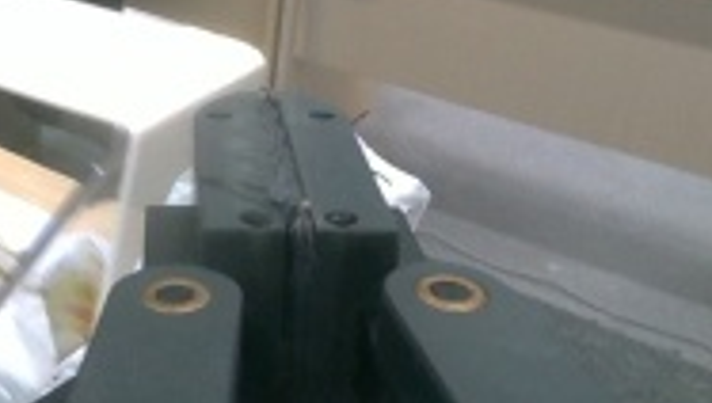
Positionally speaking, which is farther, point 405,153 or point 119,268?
point 405,153

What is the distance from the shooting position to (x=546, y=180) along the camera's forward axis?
2184mm

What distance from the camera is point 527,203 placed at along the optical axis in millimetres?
2068

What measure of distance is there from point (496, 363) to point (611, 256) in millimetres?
1940

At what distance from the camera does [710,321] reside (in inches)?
70.52

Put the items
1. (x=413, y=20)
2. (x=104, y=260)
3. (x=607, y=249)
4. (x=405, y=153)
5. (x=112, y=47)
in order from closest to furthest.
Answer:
(x=104, y=260) < (x=112, y=47) < (x=413, y=20) < (x=607, y=249) < (x=405, y=153)

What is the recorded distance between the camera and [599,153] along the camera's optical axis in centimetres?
236.0

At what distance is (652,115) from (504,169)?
0.657 meters

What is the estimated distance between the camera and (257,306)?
0.084 metres

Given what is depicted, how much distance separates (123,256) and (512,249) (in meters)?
1.736

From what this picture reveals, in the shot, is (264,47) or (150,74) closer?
(150,74)

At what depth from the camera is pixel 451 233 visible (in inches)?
74.87

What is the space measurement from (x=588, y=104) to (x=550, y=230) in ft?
1.486

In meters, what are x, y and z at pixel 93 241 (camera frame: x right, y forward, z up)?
(-0.064, 0.198, -0.010)

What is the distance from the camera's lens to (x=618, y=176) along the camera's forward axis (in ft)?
7.469

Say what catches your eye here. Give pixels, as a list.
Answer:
- sachet (394,184)

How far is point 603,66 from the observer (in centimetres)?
155.8

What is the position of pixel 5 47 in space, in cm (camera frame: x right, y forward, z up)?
(-9.9, 21.9, 4.3)
